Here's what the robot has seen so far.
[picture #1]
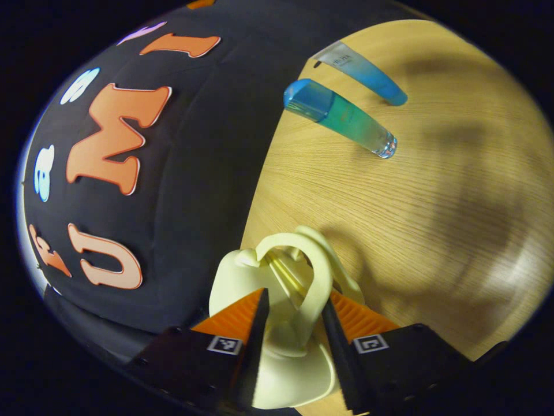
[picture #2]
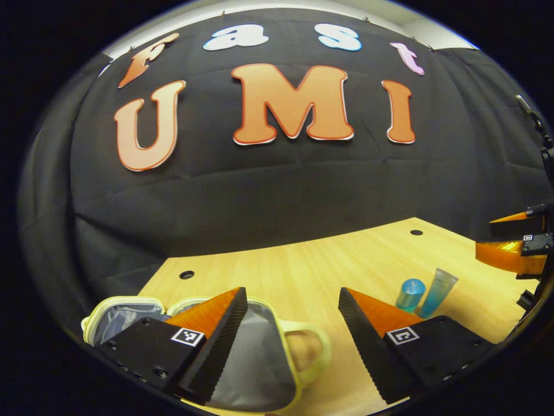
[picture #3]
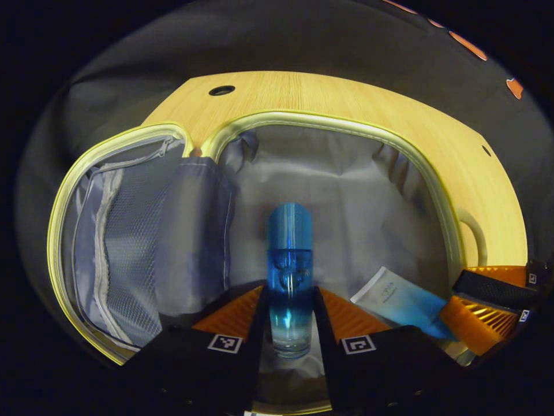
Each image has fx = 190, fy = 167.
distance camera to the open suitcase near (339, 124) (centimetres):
16.1
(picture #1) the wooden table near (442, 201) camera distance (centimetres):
13.4
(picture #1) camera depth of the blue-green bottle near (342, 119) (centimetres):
14.7
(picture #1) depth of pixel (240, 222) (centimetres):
68.3
